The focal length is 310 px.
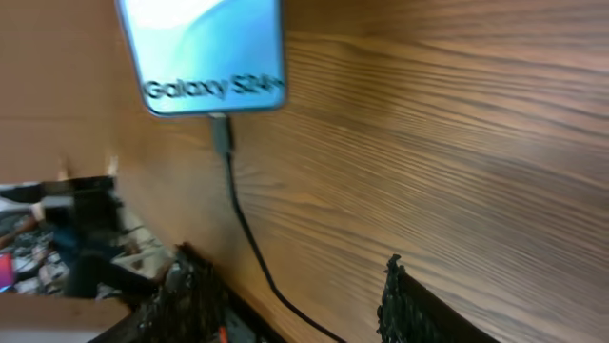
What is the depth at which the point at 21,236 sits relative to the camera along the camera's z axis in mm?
2432

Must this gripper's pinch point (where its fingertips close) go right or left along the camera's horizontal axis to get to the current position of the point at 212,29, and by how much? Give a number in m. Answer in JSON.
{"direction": "left", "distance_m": 0.042}

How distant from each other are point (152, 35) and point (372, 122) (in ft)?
0.623

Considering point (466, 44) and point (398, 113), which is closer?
point (466, 44)

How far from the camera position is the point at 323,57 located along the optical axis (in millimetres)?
309

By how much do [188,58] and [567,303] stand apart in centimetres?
27.0

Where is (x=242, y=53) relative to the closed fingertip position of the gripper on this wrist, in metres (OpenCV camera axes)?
(-0.029, -0.092, 0.057)

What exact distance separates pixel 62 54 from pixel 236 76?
744 millimetres

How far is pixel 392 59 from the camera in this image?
259 mm

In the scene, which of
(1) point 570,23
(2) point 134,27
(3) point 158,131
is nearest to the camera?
(2) point 134,27

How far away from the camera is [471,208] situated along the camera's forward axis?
229 millimetres

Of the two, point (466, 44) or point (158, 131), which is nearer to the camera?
point (466, 44)

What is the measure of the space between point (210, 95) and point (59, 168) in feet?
2.548

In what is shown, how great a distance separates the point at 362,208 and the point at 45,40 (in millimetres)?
761

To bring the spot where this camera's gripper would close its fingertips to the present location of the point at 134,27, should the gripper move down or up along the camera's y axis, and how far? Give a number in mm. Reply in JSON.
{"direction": "up", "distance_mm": 102}

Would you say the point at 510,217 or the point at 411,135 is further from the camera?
the point at 411,135

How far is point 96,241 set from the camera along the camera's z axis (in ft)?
9.270

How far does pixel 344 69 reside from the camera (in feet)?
0.958

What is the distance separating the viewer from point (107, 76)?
0.749 m

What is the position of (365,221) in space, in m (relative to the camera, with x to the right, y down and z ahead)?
(0.061, 0.049, 0.295)

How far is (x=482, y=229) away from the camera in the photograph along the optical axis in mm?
225

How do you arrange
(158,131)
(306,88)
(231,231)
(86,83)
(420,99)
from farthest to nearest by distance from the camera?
(86,83) → (158,131) → (231,231) → (306,88) → (420,99)

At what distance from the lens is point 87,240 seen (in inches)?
108.62

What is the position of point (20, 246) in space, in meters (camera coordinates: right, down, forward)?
(-2.187, 0.592, 2.379)

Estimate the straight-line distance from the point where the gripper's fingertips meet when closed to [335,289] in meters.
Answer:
0.254

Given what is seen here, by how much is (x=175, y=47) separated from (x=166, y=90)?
22mm

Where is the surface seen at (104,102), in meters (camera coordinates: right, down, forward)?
(-0.489, -0.167, 0.758)
